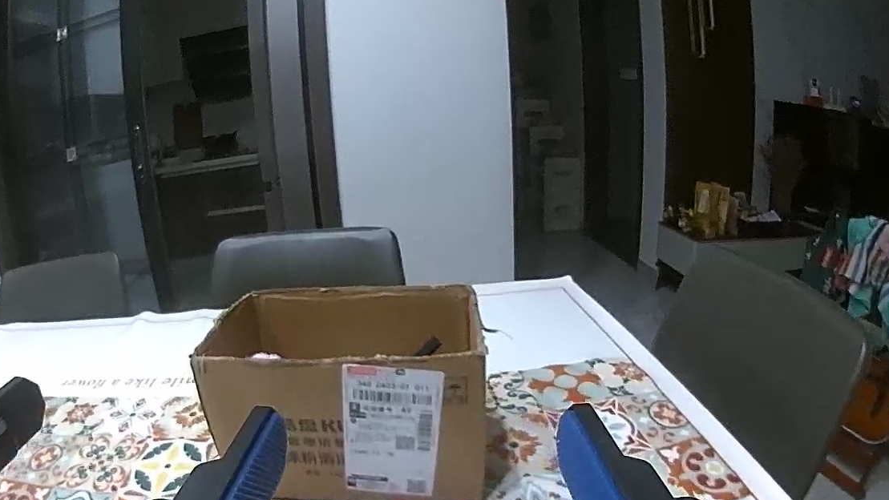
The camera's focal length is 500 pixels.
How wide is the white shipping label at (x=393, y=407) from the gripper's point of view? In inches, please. 2.8 inches.
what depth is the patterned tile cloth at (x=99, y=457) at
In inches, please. 17.7 inches.
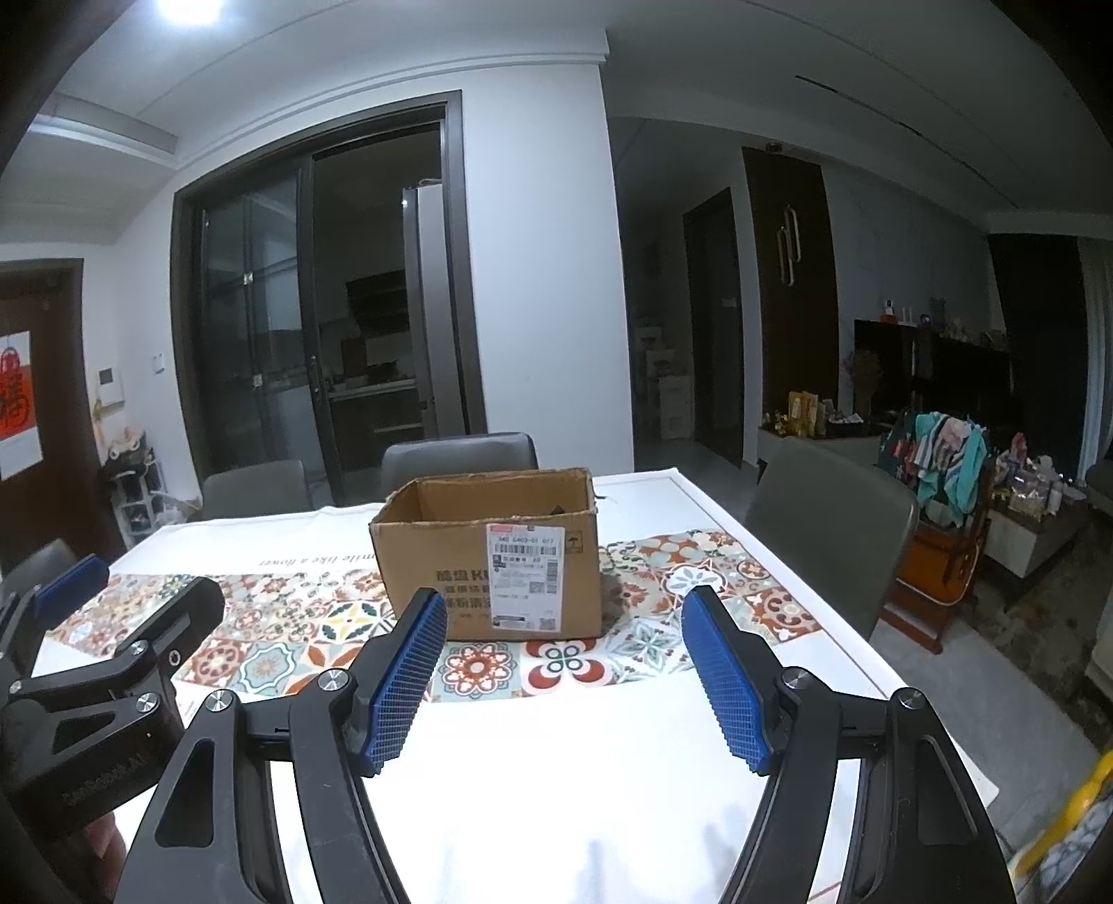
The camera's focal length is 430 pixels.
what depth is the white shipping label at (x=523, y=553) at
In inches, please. 15.9 inches.
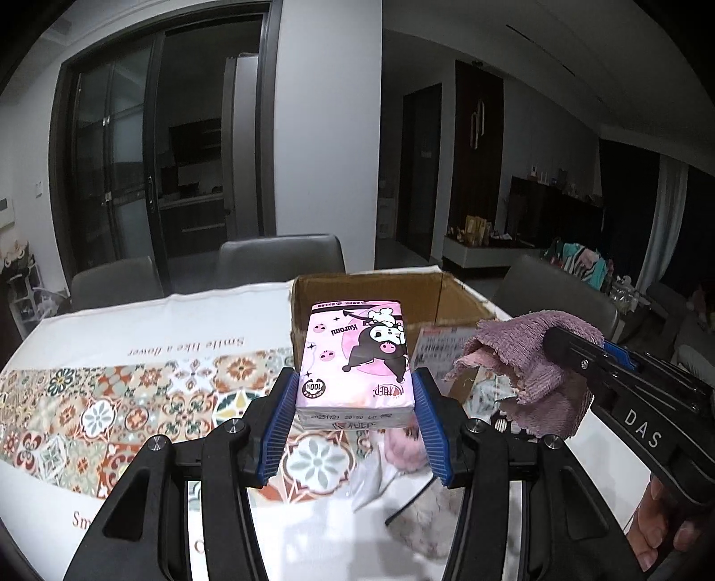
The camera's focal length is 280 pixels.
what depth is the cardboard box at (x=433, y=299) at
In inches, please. 17.0 inches.
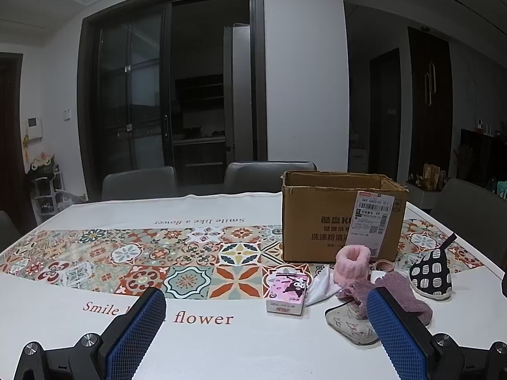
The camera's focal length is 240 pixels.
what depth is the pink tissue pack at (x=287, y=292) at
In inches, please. 13.6 inches.
